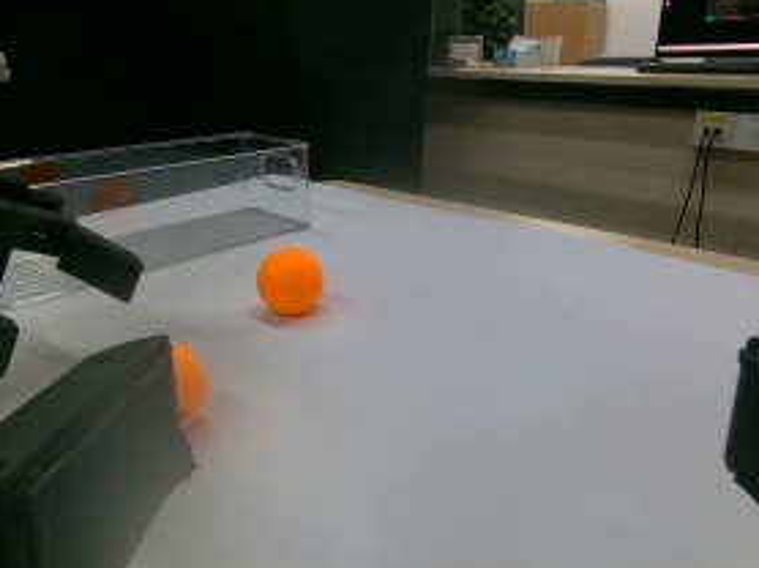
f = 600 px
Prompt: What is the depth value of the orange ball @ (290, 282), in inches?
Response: 13.5 inches, roughly.

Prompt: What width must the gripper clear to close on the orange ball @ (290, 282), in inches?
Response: About 1.5 inches.

